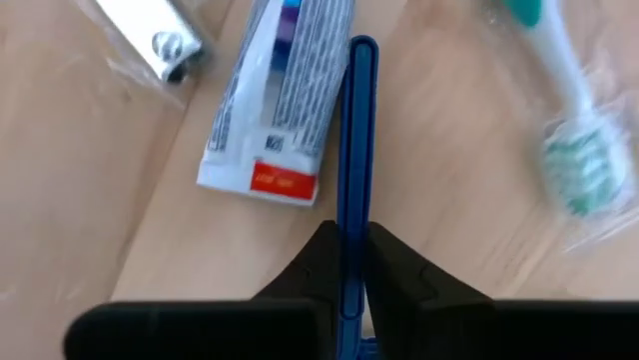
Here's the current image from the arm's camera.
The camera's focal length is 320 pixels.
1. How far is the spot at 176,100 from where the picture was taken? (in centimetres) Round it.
10
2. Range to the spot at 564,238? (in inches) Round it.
5
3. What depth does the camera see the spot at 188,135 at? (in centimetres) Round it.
11
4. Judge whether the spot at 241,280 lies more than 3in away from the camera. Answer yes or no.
Yes
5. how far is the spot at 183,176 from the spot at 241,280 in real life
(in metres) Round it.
0.04
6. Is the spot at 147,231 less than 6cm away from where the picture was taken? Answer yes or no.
No
